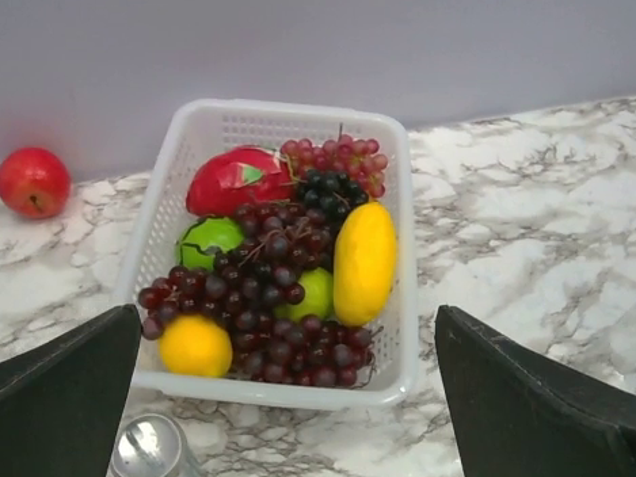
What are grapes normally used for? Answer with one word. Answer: Eating
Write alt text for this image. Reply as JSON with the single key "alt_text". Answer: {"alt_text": "A white basket of grapes and other red, green and yellow produce, with a round red item to its left, seen between two dark gripper fingers."}
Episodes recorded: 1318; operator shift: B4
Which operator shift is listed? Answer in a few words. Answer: Shift B4
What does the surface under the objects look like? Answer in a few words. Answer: White marble with grey veins
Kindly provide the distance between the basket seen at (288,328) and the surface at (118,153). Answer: About 33.8 centimetres.
